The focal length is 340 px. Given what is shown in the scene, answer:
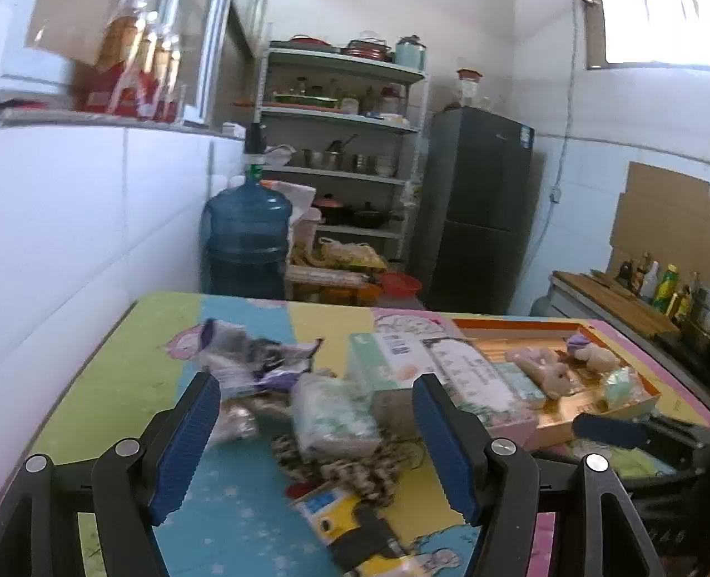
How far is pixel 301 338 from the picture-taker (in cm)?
43.1

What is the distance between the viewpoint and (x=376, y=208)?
223.9cm

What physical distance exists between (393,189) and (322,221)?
0.60 metres

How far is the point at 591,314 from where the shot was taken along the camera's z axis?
1.10 meters

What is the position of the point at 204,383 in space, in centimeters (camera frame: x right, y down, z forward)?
(-4.8, 3.1, 10.2)

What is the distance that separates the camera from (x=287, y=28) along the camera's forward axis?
1.81 metres

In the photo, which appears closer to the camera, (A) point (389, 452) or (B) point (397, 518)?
(B) point (397, 518)

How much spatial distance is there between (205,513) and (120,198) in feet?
1.37

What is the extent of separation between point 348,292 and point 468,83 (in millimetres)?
1867

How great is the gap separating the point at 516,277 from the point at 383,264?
1252 millimetres

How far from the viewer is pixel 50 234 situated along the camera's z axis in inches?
9.19

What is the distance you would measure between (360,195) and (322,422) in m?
2.23

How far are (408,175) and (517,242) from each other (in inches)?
34.87

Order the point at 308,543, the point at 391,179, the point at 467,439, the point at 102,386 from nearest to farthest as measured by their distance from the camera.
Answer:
the point at 467,439 → the point at 308,543 → the point at 102,386 → the point at 391,179

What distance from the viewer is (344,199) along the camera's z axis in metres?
2.31

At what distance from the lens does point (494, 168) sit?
192.1 cm

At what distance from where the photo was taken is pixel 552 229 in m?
1.98

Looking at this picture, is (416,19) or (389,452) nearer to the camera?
(389,452)

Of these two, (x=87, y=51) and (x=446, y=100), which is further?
(x=446, y=100)

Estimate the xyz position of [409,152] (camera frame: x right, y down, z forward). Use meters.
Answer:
(0.381, -0.911, 2.166)

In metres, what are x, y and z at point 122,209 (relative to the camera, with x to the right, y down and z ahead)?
(-0.329, -0.114, 0.400)

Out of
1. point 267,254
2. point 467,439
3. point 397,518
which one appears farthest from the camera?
point 267,254

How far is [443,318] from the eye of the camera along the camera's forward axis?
552mm
